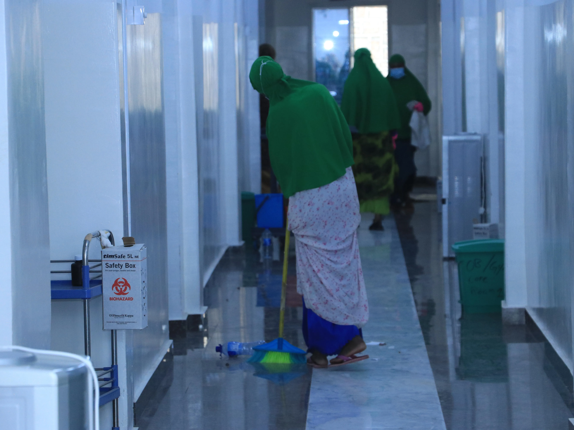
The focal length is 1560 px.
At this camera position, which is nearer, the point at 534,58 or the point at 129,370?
the point at 129,370

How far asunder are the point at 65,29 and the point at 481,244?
194 inches

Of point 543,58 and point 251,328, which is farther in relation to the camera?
point 251,328

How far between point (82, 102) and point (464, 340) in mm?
3818

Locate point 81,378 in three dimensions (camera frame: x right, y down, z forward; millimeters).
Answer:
(-454, 361, 3454)

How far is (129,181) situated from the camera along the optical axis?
6.72 metres

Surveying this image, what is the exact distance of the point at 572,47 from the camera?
637 centimetres

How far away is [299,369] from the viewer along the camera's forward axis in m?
8.39

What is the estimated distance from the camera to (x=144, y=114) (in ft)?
24.9

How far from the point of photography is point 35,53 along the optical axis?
442cm

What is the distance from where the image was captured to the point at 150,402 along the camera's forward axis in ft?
24.3

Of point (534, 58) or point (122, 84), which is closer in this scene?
point (122, 84)

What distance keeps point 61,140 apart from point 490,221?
728cm

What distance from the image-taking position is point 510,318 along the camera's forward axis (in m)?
9.83

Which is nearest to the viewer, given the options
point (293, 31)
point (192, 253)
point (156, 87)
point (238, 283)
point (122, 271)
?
point (122, 271)

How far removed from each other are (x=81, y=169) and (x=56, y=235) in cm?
28

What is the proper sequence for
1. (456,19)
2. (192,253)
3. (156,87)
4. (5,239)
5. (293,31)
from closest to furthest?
(5,239)
(156,87)
(192,253)
(456,19)
(293,31)

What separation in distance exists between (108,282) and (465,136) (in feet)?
26.2

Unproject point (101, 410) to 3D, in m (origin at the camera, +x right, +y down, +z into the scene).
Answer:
(-0.73, 0.78, 6.20)

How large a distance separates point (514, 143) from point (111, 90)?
390 cm

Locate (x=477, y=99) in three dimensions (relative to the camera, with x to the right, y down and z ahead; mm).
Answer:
(1774, -1078, 14566)

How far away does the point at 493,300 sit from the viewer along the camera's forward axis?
10528 mm

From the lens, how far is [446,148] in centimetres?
1355
